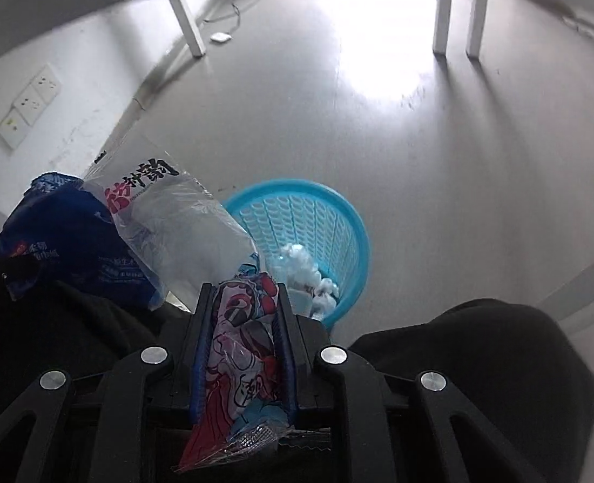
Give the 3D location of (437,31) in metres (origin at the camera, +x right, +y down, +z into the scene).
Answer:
(0.566, -0.760, 0.994)

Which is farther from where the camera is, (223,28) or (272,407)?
(223,28)

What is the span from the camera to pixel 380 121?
0.945 meters

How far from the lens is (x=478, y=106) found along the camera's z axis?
939 mm

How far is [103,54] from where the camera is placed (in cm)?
84.3

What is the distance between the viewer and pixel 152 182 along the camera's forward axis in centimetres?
16.2

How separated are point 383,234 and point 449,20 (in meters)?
0.872

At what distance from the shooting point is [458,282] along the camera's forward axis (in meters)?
0.698

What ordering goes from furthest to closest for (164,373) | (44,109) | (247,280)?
(44,109)
(247,280)
(164,373)

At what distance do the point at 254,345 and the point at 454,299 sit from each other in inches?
27.14

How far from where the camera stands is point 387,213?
0.802m

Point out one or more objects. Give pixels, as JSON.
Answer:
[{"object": "blue mesh bin", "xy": [314, 228]}, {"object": "clear plastic snack wrapper", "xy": [244, 358]}]

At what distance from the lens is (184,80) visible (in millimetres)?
1172

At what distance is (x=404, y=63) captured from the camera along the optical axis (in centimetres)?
107.3

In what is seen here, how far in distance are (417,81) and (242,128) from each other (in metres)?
0.637

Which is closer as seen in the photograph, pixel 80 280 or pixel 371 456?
pixel 371 456

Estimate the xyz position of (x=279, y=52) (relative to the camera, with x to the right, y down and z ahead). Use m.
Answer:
(-0.045, -0.757, 1.189)

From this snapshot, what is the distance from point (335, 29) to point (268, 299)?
1453 millimetres
